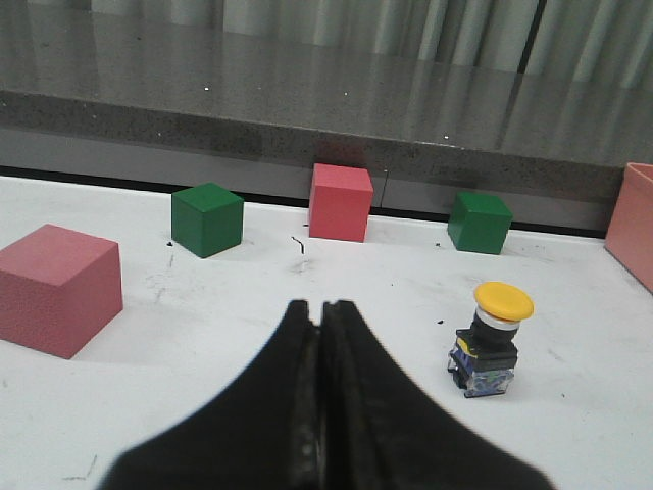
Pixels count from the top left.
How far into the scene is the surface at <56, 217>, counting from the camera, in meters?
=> approximately 0.491 m
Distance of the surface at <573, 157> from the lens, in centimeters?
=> approximately 58.1 cm
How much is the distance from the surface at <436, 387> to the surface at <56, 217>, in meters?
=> approximately 0.386 m
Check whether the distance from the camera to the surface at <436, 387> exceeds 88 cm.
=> no
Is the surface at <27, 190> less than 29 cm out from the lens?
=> no
